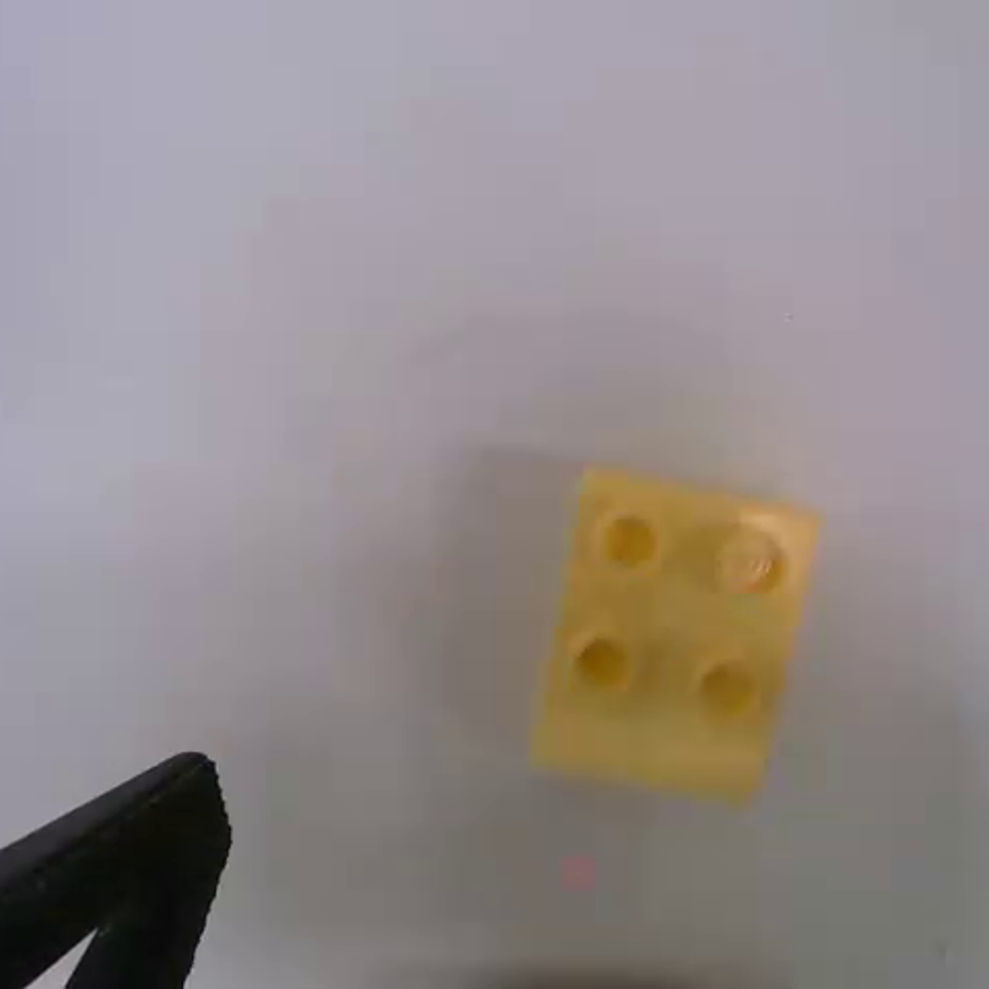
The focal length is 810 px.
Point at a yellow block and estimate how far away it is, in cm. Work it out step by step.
Location: (680, 617)
Edge pixels: (645, 783), (703, 490)
Apparent size = sqrt((703 - 645)^2 + (783 - 490)^2) = 299 px
Real size: about 4.0 cm
Distance = focal length * real size / apparent size = 810 * 4.0 / 299 = 10.8 cm
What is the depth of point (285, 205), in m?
0.119
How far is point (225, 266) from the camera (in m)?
0.120
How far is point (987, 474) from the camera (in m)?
0.120
